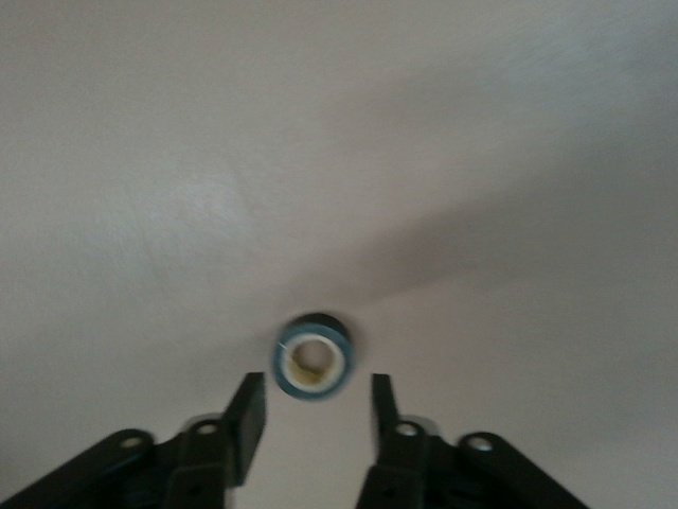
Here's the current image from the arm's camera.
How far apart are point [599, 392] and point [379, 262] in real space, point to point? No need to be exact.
Somewhere around 17 centimetres.
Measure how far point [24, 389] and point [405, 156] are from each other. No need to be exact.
Best guess: 30 centimetres.
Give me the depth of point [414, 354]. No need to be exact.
The depth is 27 centimetres.
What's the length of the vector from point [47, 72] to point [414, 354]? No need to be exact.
They're about 28 centimetres apart.
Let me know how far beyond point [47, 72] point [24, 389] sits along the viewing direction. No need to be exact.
Roughly 5 centimetres.
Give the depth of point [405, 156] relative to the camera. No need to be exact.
About 24 centimetres from the camera.
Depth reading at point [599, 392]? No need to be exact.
Around 27 centimetres.
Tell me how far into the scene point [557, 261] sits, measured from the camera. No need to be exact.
25 centimetres.
